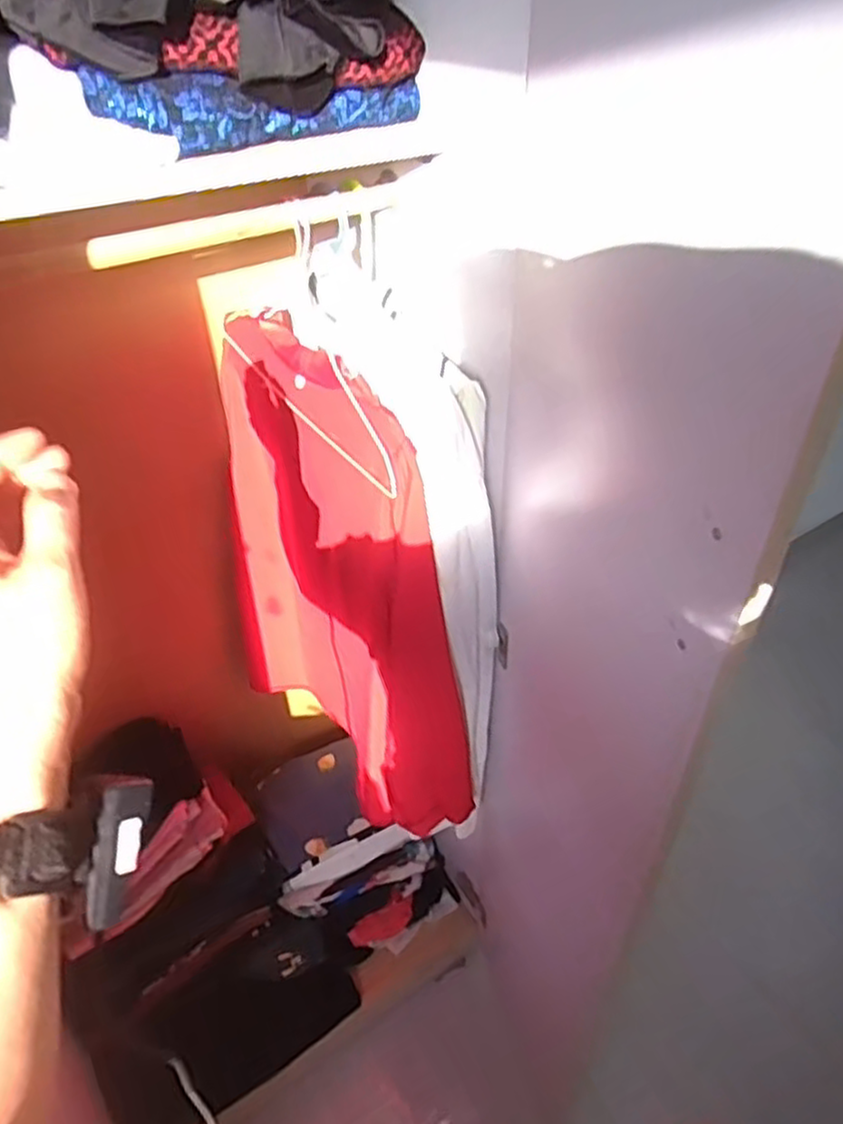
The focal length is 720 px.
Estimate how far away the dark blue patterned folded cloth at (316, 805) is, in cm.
133.8
